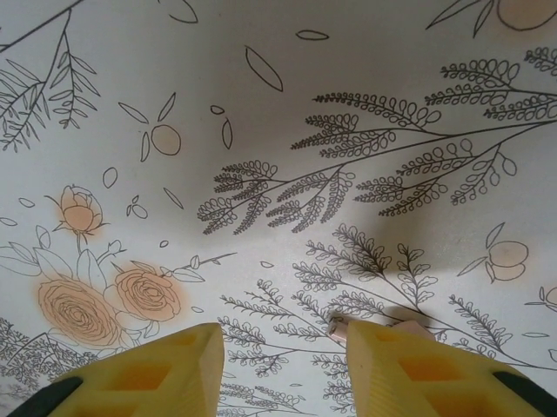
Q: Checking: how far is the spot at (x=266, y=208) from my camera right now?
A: 10.0 cm
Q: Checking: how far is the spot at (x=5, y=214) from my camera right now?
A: 12.6 cm
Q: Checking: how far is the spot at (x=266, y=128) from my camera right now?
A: 8.9 cm
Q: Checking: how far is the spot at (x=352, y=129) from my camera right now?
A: 8.4 cm
